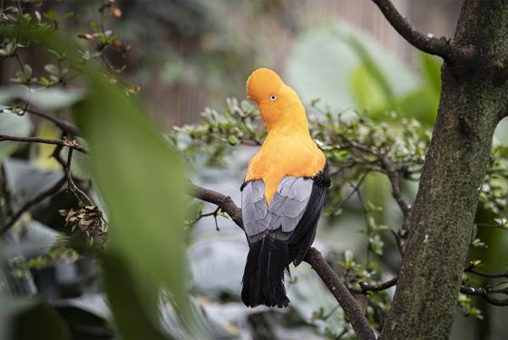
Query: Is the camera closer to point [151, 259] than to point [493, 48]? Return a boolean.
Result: True
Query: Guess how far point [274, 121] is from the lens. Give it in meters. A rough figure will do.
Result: 1.3m.
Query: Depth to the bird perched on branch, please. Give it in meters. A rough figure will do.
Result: 1.2m.
